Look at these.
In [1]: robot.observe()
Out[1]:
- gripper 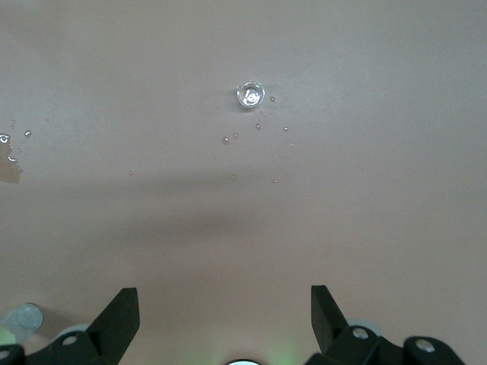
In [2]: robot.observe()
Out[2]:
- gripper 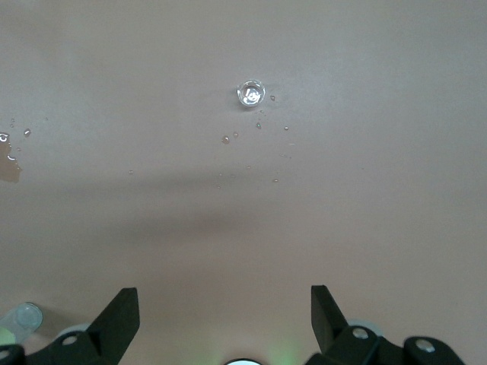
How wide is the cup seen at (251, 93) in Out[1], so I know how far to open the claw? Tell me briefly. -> I'd estimate 5.6 centimetres.
